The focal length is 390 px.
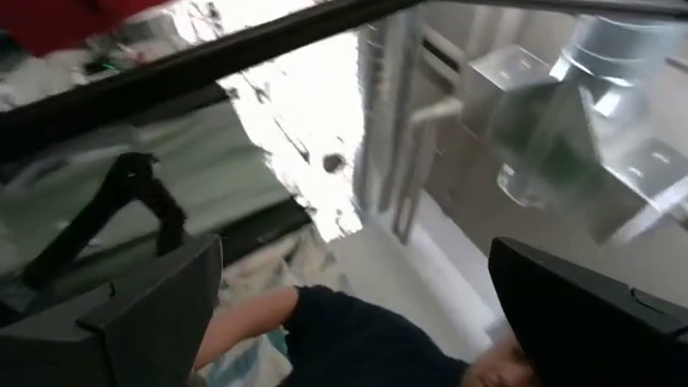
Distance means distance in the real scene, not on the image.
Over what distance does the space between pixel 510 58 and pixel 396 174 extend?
1.817 metres

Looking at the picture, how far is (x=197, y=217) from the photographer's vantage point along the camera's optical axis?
2.377 metres

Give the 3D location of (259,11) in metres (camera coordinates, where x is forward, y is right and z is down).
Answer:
(3.891, -0.864, -1.857)

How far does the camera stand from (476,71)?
1.929m

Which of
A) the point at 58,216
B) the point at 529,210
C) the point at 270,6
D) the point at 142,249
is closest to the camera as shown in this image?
the point at 142,249

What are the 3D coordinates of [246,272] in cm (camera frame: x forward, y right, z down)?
(209.0, -53.1, 42.8)

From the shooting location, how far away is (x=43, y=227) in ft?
7.125

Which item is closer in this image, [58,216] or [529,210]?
[58,216]

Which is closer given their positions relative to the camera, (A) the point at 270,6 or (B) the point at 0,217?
(B) the point at 0,217

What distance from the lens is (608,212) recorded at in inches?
63.77

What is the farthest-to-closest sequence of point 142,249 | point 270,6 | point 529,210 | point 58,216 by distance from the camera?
1. point 270,6
2. point 529,210
3. point 58,216
4. point 142,249

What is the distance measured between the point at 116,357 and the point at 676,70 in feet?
7.639

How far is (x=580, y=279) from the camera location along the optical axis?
8.1 centimetres

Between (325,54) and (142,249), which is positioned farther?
(325,54)

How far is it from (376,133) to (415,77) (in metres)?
0.626

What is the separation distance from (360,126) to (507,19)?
158.0cm

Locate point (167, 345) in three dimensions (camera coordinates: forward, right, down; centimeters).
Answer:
(7.5, -3.5, 3.0)

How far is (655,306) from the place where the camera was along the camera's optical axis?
7.0 centimetres

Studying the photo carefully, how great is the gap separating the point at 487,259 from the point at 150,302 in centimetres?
384.0

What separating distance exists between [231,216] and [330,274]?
716 millimetres

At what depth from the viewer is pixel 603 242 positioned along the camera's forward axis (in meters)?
1.707

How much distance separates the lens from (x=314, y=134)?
4.256 meters

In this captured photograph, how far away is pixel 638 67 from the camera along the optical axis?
136.0 cm
